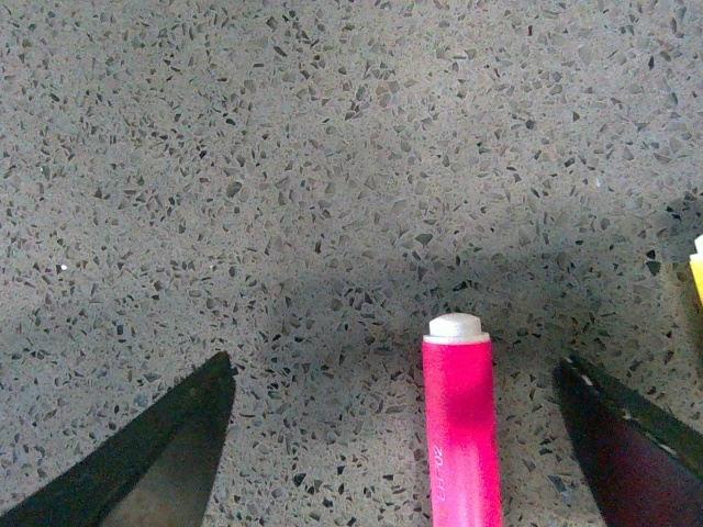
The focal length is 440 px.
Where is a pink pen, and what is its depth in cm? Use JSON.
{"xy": [457, 357], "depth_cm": 9.5}
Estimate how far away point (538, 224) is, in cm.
10.6
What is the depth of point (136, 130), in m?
0.12
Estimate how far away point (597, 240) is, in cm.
10.4
